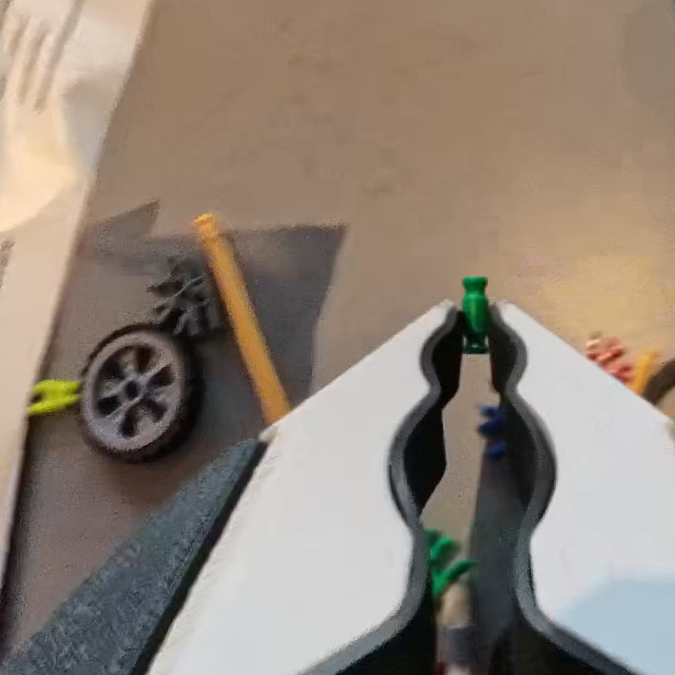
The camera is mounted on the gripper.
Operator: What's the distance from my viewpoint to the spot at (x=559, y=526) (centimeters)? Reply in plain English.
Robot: The distance from the camera to the spot at (x=559, y=526) is 7.6 centimeters.
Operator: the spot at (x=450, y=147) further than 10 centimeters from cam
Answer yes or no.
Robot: Yes
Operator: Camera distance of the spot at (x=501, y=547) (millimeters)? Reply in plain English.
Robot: The distance between the lens and the spot at (x=501, y=547) is 178 millimeters.
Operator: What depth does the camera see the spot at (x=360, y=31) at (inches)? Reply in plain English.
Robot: The camera sees the spot at (x=360, y=31) at a depth of 9.3 inches.
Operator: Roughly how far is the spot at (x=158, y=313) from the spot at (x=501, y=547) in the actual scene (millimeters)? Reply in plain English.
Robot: The Euclidean distance from the spot at (x=158, y=313) to the spot at (x=501, y=547) measures 138 millimeters.
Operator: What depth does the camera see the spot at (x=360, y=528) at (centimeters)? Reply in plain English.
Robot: From the viewpoint of this photo, the spot at (x=360, y=528) is 8.1 centimeters away.
